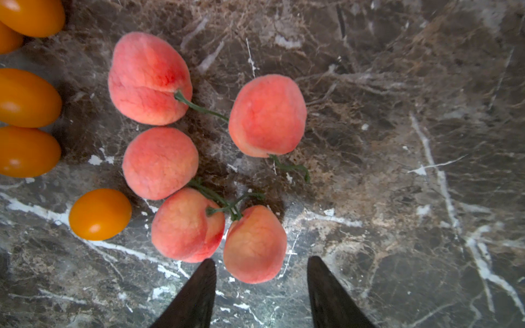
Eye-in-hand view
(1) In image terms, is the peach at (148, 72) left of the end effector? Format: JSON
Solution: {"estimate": true}
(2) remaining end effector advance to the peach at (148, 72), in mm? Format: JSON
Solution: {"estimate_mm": 32}
